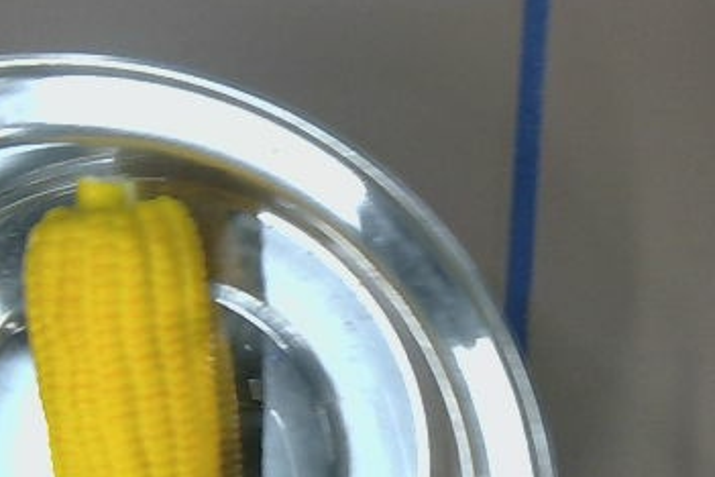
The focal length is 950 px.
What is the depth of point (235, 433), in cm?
31.0
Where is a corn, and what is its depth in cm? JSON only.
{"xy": [127, 343], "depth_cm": 28.1}
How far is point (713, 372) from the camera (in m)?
0.36
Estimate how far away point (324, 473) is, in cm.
33.1
